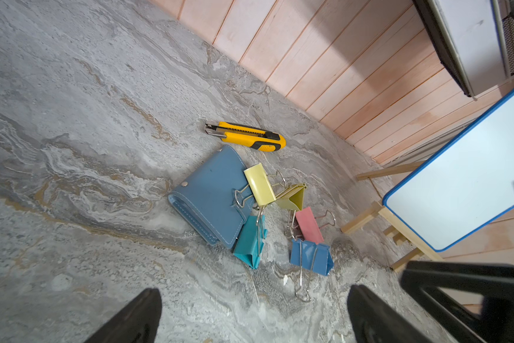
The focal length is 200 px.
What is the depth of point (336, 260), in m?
0.330
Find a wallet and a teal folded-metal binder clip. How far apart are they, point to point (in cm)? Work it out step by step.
Wallet: at (203, 200), depth ≈ 20.1 cm
Teal folded-metal binder clip: at (246, 249), depth ≈ 21.3 cm
Offset in the image plane ≈ 6.6 cm
Depth offset = 21.3 - 20.1 = 1.2 cm
Total distance = sqrt(offset in the image plane^2 + depth offset^2) = sqrt(6.6^2 + 1.2^2) = 6.7 cm
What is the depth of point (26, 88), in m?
0.169
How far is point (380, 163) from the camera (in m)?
0.785
